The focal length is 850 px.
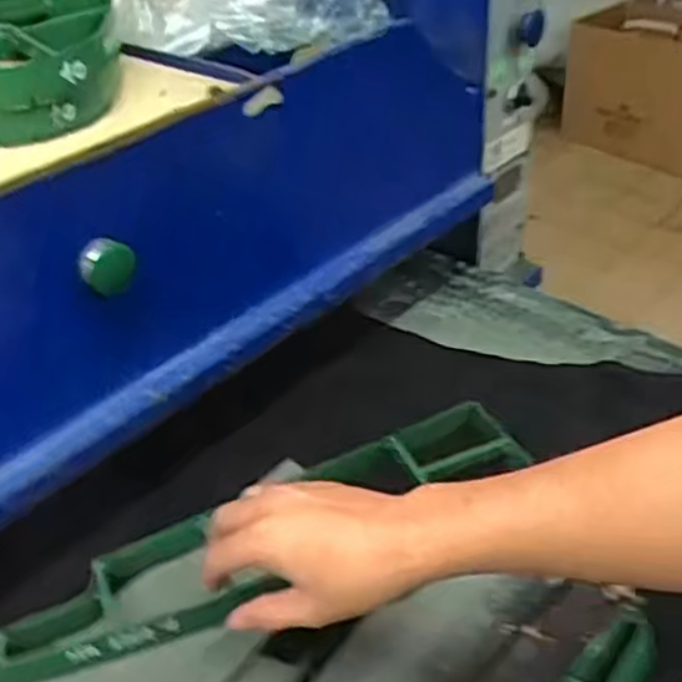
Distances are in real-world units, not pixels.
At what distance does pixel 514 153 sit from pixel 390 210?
158mm

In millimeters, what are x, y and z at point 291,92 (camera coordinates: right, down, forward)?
(-47, -232, 789)

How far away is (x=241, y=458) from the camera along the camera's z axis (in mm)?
797

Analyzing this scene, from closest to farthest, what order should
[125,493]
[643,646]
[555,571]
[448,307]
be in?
1. [555,571]
2. [643,646]
3. [125,493]
4. [448,307]

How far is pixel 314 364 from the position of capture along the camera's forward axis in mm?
772

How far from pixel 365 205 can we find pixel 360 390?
317mm

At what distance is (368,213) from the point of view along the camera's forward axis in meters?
1.027

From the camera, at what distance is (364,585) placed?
497mm

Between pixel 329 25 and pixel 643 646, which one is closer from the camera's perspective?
pixel 643 646

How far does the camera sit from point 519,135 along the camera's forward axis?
984 millimetres

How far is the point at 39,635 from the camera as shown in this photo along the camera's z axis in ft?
1.959

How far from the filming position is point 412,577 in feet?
1.604

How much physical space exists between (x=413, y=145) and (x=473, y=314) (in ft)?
0.643

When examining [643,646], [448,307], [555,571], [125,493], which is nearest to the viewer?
[555,571]

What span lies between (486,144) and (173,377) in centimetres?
46.9

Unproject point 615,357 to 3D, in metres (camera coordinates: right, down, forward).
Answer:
(0.271, 0.016, 0.856)

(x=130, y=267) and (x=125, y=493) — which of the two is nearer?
(x=130, y=267)

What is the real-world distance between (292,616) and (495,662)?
18.9 cm

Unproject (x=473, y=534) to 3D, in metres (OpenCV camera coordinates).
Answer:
(0.073, 0.107, 0.476)

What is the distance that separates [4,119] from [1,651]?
381 mm

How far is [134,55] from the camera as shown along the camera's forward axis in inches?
30.96

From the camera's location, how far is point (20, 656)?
0.582 meters

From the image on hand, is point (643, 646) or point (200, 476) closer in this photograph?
point (643, 646)
